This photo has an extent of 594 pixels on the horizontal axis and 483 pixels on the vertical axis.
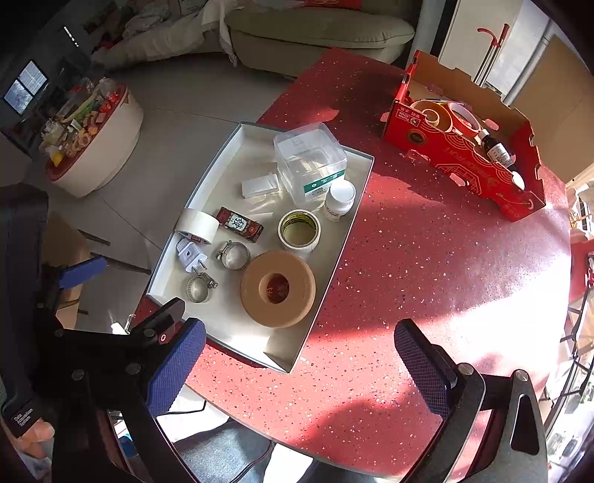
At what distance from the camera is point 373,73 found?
1.213 ft

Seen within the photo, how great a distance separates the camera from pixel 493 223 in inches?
10.92

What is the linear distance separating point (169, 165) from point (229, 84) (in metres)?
0.665

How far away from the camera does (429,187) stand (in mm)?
298

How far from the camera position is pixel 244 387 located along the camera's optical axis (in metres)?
0.251

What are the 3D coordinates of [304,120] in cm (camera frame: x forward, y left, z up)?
(34.0, -0.8, 22.5)

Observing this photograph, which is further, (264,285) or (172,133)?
(172,133)

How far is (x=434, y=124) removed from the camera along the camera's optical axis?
0.297 metres

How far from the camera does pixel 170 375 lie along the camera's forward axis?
7.1 centimetres

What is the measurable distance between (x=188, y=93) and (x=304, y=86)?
53.25 inches

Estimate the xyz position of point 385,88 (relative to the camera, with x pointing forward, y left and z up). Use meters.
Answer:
(0.356, -0.177, 0.340)

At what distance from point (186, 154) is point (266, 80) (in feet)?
2.226

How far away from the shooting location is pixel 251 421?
0.239 metres

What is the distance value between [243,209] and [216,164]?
0.081 m

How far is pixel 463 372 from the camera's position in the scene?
0.064m

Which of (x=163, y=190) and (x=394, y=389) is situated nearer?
(x=394, y=389)

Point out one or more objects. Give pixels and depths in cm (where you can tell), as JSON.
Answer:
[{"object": "red cardboard box", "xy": [464, 160], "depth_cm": 24.9}, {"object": "large tan tape roll", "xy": [277, 289], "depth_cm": 25.6}, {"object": "white tray", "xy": [208, 178], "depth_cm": 29.5}, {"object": "dark bottle", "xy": [496, 151]}]

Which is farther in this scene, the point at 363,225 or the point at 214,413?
the point at 214,413
